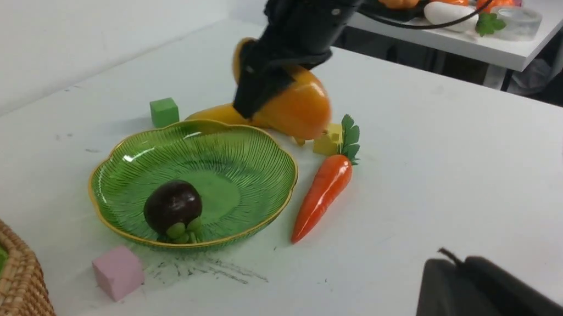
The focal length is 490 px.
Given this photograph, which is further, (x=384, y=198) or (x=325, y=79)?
(x=325, y=79)

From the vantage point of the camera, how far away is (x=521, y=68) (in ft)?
3.226

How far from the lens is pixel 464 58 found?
1.092m

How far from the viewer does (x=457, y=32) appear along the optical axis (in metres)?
1.075

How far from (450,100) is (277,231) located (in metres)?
0.437

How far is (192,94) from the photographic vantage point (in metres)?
0.839

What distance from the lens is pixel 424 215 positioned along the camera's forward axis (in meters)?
0.598

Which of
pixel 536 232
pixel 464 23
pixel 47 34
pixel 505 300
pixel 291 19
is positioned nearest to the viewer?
pixel 505 300

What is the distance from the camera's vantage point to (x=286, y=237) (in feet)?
1.837

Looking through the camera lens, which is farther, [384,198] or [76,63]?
[76,63]

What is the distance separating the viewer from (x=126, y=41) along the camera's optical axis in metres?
0.919

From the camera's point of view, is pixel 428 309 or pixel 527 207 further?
pixel 527 207

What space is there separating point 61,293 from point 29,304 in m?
0.136

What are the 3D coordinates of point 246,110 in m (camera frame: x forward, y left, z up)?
(0.463, 0.032, 0.044)

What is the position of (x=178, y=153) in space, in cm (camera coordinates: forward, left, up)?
(66.8, 13.9, 0.6)

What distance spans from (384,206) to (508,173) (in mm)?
191

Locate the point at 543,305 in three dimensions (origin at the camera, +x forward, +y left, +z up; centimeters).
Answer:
(9.2, -4.8, -2.7)

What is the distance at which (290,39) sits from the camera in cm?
42.2

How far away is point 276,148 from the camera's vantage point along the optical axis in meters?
0.637

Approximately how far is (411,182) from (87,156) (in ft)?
1.444

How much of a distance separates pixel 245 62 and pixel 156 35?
60.2cm

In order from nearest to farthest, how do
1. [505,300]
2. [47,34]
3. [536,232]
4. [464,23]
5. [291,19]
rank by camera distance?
1. [505,300]
2. [291,19]
3. [536,232]
4. [47,34]
5. [464,23]

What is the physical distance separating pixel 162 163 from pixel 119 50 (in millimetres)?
359
